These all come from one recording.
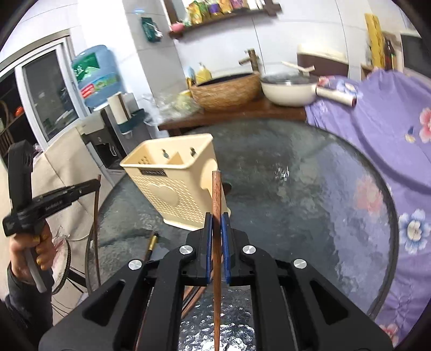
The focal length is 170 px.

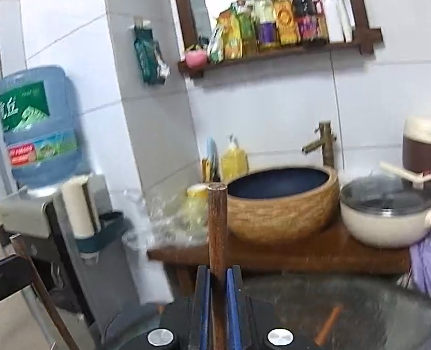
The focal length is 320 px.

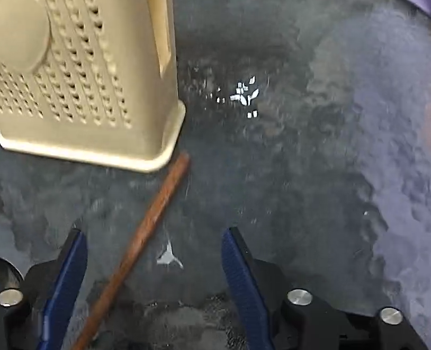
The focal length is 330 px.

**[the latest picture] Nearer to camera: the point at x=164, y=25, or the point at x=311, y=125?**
The point at x=164, y=25.

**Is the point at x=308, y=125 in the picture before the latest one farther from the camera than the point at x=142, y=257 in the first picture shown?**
Yes.

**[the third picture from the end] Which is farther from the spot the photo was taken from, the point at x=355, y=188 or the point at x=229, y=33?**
The point at x=229, y=33.

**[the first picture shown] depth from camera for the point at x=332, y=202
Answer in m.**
Approximately 0.250 m.

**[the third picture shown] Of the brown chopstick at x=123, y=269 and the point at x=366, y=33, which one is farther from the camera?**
The point at x=366, y=33.

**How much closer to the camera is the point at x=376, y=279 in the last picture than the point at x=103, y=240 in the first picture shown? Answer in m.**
0.168 m.

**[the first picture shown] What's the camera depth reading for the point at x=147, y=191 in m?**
Approximately 0.255 m.

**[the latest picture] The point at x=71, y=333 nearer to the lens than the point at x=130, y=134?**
Yes.

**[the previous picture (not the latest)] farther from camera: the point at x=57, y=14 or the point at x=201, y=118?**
The point at x=201, y=118.

